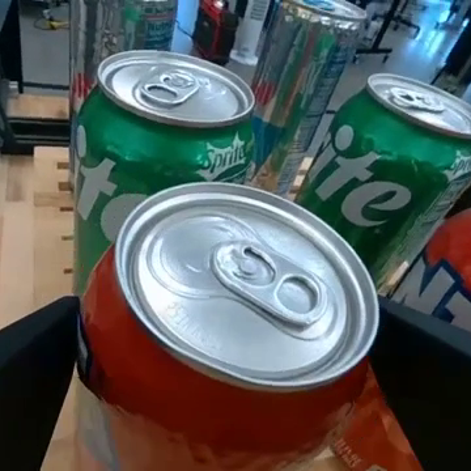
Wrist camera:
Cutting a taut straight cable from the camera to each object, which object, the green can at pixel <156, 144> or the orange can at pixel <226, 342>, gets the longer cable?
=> The green can.
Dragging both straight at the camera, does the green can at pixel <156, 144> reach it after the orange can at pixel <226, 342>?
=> Yes.
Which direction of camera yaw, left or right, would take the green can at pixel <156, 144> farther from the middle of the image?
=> Right.
